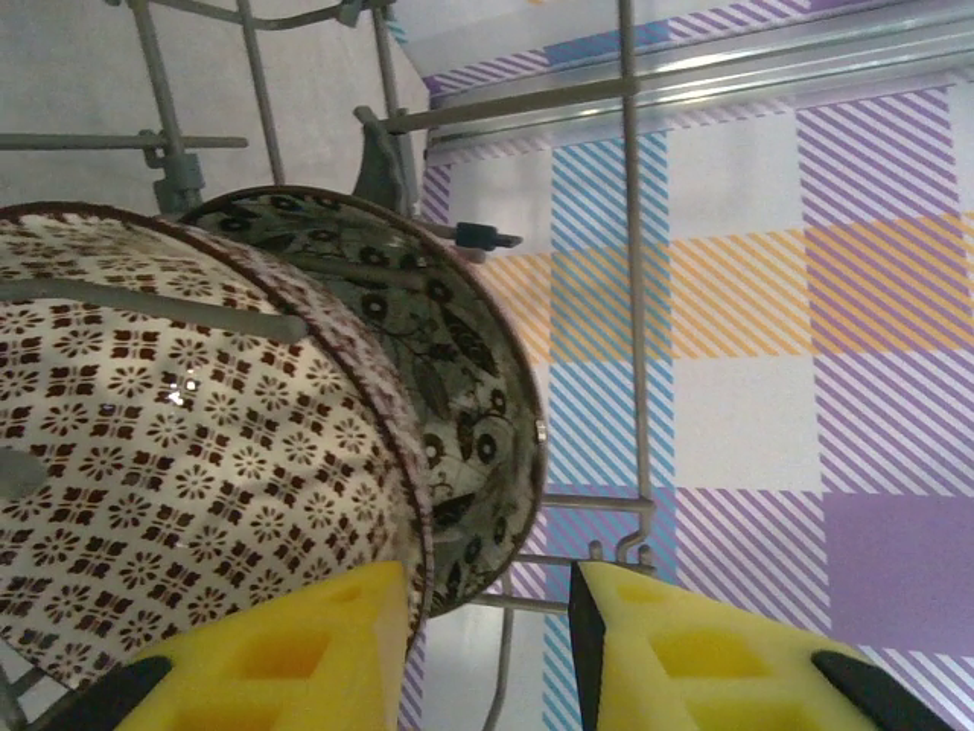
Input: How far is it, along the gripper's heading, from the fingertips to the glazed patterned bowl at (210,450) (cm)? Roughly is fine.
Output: ~7 cm
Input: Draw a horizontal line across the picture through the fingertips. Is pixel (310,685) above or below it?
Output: Below
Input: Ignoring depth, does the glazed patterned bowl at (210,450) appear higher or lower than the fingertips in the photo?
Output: Higher
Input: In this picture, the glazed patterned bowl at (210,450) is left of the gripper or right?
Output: Left
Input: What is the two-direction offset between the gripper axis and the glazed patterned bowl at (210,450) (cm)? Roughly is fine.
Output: 8 cm to the left; 2 cm down
